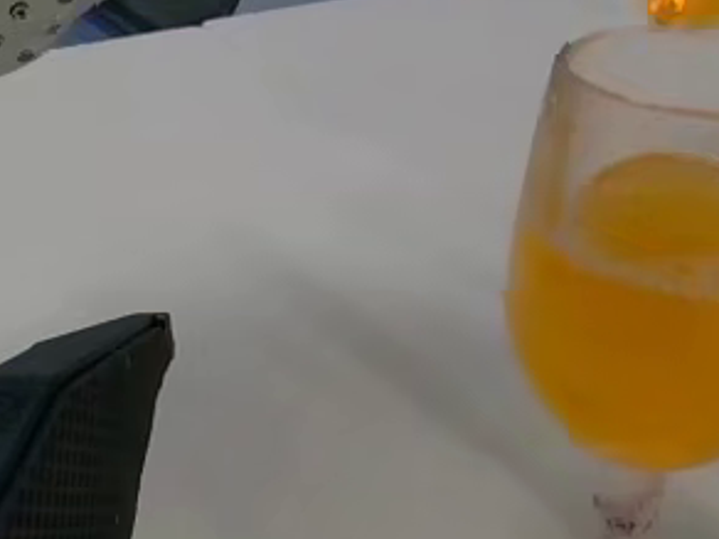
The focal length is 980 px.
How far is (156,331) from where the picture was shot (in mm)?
101

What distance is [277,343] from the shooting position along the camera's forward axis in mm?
409

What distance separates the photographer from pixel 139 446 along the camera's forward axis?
94 millimetres

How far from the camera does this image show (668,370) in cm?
20.2

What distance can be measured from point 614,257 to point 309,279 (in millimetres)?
266

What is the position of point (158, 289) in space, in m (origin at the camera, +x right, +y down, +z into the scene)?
(-0.091, 0.009, 0.446)

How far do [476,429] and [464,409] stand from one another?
12mm

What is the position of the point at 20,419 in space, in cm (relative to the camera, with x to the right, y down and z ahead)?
(-2.5, 1.1, 7.4)

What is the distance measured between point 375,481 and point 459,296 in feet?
0.402

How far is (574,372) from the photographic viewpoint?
0.213 m

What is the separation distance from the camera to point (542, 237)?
210 mm

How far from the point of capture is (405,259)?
1.529 ft

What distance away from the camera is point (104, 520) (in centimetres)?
8.4

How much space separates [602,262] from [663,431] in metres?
0.044

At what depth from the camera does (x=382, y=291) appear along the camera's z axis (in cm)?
44.2

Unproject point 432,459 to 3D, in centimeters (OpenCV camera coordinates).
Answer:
(2.7, 6.8, 34.9)
